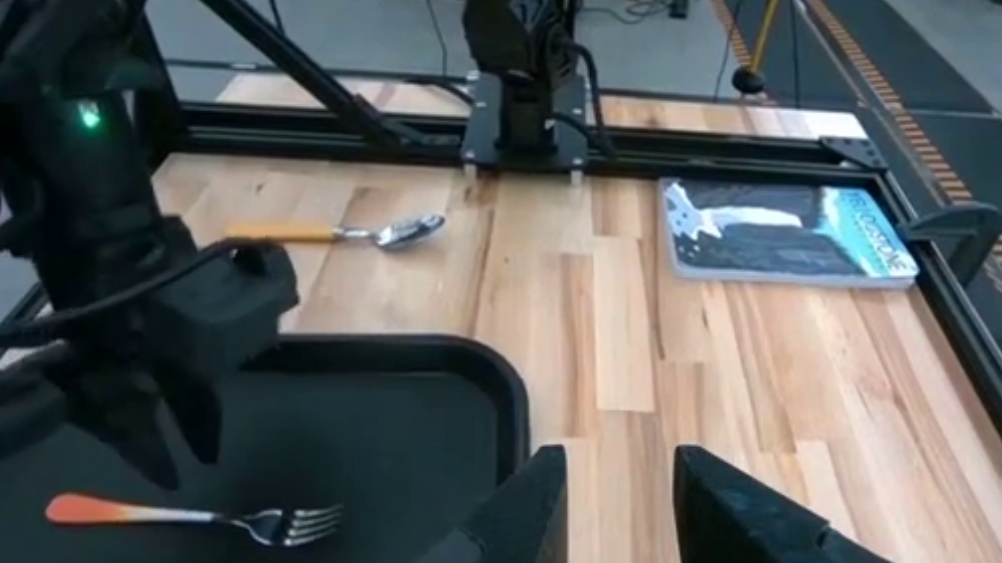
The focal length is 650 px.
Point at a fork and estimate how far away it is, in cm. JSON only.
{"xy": [282, 527], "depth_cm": 37.7}
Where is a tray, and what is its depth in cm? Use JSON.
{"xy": [377, 421], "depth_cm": 43.7}
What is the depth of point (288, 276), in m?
0.316
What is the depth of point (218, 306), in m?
0.291
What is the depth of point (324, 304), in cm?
51.5
